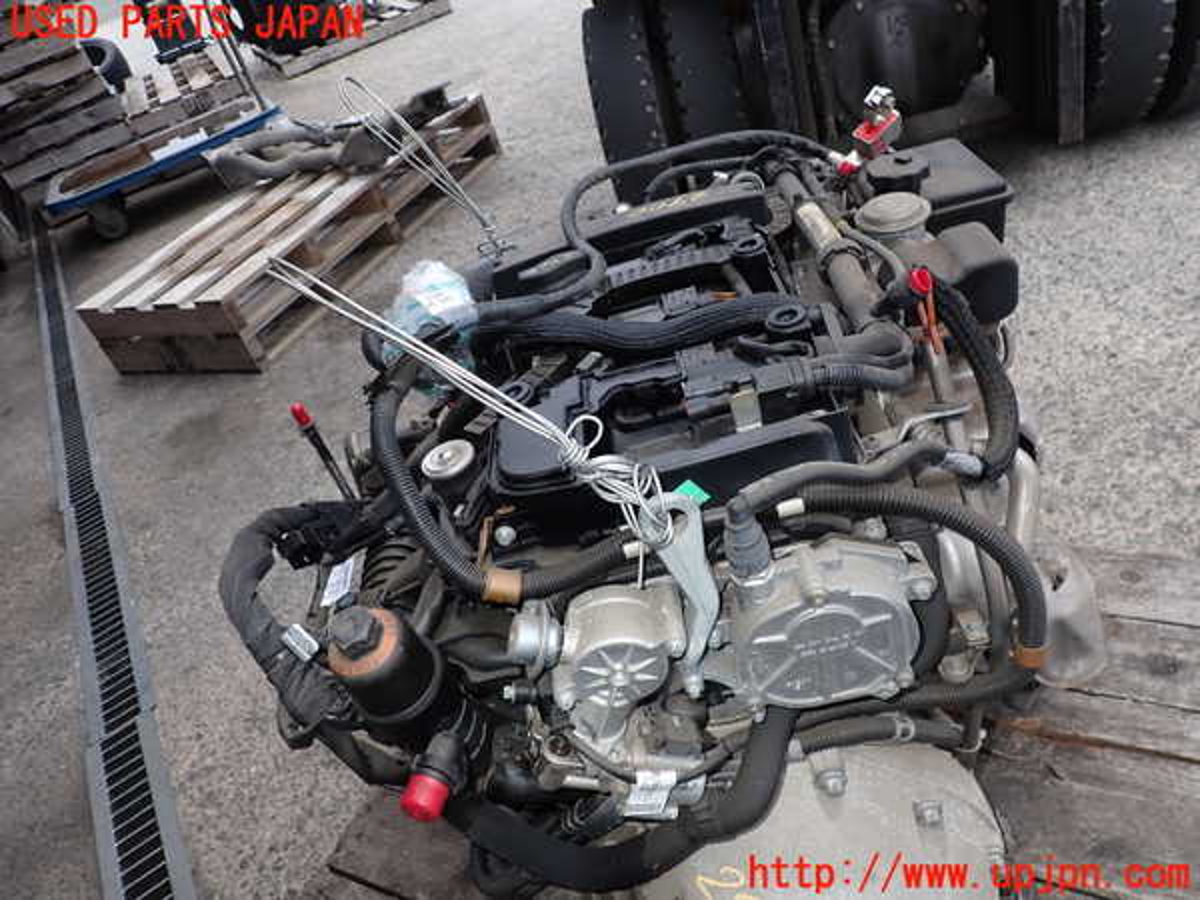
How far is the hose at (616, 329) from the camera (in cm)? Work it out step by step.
Edges: (477, 329), (797, 302)
Physical size: about 23.9 cm
Size in the image = sqrt((797 - 477)^2 + (329 - 302)^2) = 321 px
Focal length: about 870 px
Depth = focal length * physical size / size in the image = 870 * 23.9 / 321 = 64.8 cm
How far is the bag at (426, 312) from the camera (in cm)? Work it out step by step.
Edges: (430, 259), (431, 395)
Physical size: about 11.0 cm
Size in the image = sqrt((431 - 430)^2 + (395 - 259)^2) = 136 px
Depth = focal length * physical size / size in the image = 870 * 11.0 / 136 = 70.4 cm
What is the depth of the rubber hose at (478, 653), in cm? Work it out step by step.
Edges: (446, 639), (515, 667)
Physical size: about 5.0 cm
Size in the image = sqrt((515 - 446)^2 + (667 - 639)^2) = 74 px
Depth = focal length * physical size / size in the image = 870 * 5.0 / 74 = 58.8 cm
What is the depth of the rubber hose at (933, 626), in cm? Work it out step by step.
Edges: (932, 592), (935, 670)
Physical size: about 5.6 cm
Size in the image = sqrt((935 - 932)^2 + (670 - 592)^2) = 78 px
Depth = focal length * physical size / size in the image = 870 * 5.6 / 78 = 62.5 cm
